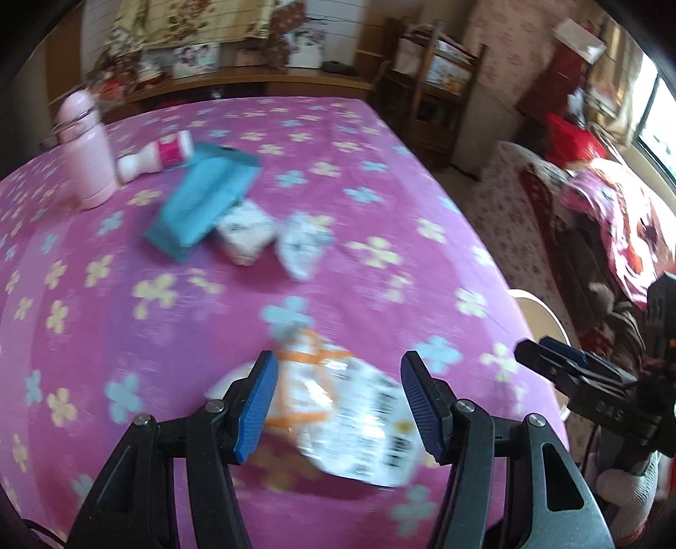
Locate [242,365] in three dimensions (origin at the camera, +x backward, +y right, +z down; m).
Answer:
(-0.173, -0.068, 0.054)

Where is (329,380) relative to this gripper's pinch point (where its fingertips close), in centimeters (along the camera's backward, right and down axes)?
(-3.2, -0.5, 2.4)

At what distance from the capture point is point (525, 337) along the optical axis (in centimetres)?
24.2

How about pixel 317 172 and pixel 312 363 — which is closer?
pixel 312 363

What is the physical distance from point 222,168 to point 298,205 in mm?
97

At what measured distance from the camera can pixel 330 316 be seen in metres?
0.21

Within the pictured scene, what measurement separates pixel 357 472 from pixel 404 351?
0.351 ft

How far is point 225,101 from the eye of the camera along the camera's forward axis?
478 millimetres

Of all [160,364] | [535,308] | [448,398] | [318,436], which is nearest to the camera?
[448,398]

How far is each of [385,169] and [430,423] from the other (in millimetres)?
380

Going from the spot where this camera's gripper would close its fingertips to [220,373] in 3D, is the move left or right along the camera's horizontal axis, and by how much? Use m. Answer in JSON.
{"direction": "left", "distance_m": 0.083}

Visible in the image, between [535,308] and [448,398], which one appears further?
[535,308]

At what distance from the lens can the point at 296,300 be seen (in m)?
0.21

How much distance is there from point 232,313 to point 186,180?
13.2cm

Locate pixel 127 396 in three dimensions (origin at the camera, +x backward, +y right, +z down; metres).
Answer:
(-0.135, -0.157, 0.080)

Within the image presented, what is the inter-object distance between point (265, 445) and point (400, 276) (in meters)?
0.19

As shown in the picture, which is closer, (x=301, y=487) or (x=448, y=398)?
(x=448, y=398)

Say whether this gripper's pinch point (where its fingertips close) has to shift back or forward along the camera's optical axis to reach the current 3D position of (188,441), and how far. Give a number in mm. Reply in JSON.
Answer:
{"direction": "back", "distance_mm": 74}

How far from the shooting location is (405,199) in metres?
0.33

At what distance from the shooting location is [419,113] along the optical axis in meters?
1.16

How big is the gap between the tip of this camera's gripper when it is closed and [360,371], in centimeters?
5.0

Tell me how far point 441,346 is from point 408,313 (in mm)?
43

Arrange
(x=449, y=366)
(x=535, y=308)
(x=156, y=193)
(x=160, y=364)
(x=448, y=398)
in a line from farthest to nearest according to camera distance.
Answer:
(x=535, y=308) → (x=156, y=193) → (x=449, y=366) → (x=160, y=364) → (x=448, y=398)

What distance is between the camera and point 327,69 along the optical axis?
108.7 centimetres

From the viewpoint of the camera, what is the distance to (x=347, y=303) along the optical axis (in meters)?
0.22

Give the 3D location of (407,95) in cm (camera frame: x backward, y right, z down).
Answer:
(-102.6, 36.2, -100.8)

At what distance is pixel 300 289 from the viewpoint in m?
0.22
